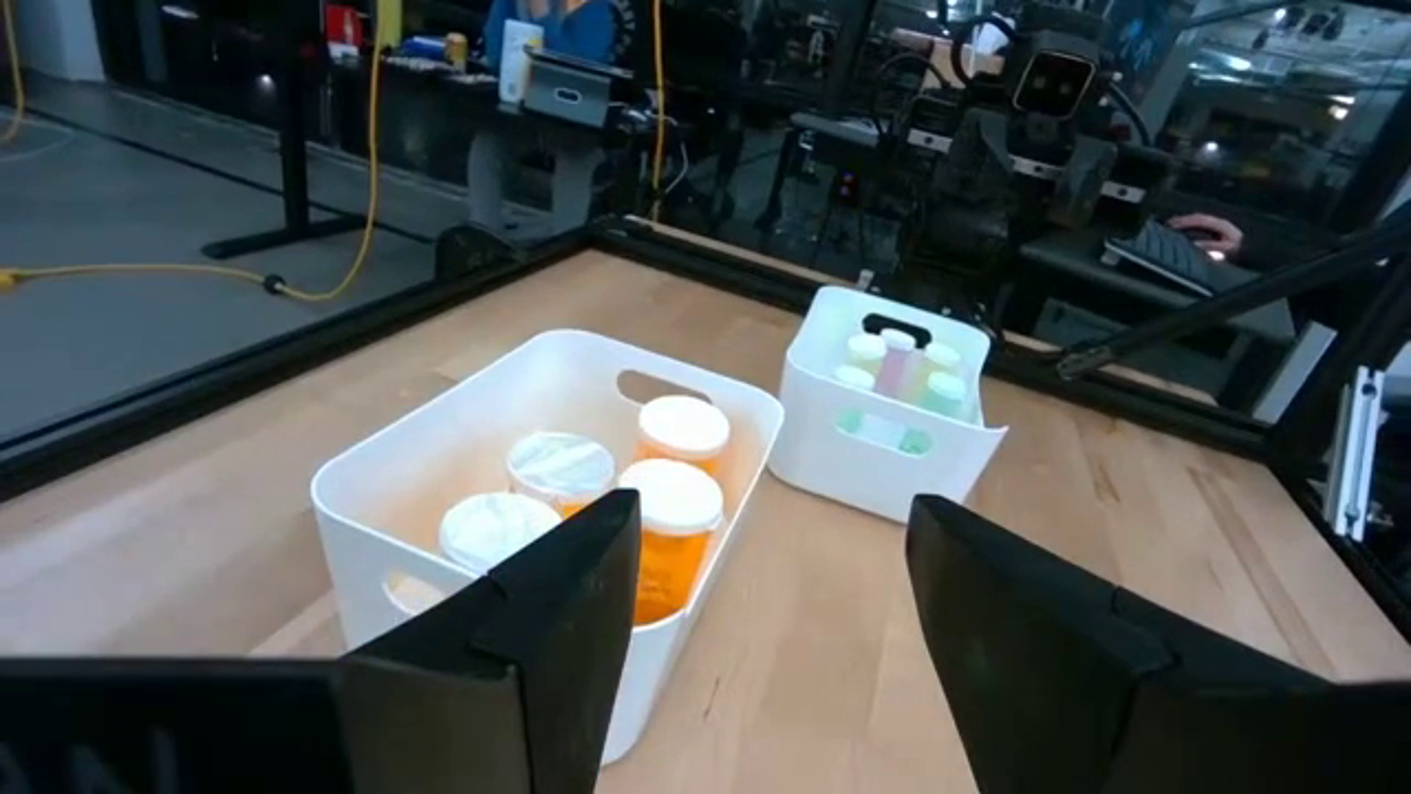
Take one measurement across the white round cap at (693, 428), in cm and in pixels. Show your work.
Actual size ≈ 4.4 cm
Edges: (647, 406), (724, 444)
Size in pixels = √((724 - 647)² + (444 - 406)²) = 86 px
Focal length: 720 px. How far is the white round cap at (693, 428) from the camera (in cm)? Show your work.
Distance = focal length × actual size / size in pixels = 720 × 4.4 / 86 = 36.8 cm
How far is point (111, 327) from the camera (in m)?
2.066
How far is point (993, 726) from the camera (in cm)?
8.0
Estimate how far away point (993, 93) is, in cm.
51.1
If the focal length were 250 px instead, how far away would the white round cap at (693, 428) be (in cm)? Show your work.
Distance = focal length × actual size / size in pixels = 250 × 4.4 / 86 = 12.8 cm
